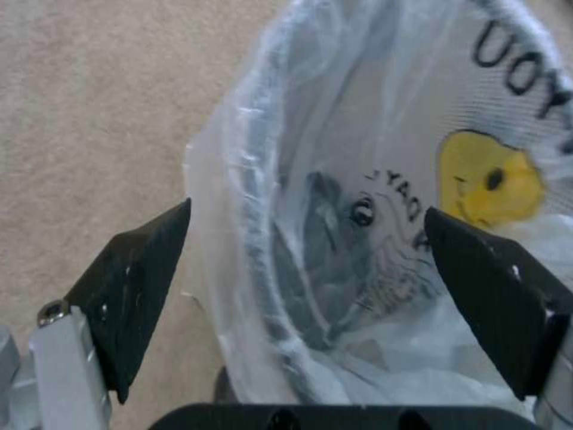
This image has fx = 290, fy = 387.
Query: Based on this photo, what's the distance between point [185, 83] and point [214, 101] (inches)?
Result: 1.7 inches
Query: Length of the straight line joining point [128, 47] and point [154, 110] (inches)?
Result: 3.2 inches
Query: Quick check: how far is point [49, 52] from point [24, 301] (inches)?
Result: 9.5 inches
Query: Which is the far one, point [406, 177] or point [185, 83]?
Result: Point [185, 83]
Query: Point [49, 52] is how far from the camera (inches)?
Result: 14.8 inches
